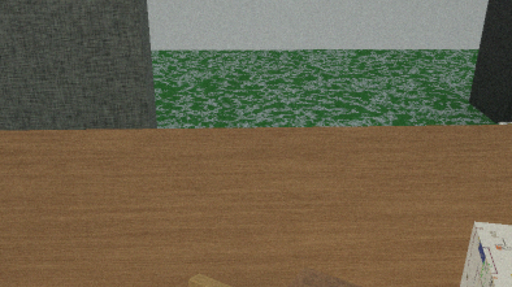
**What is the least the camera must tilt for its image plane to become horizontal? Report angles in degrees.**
68°

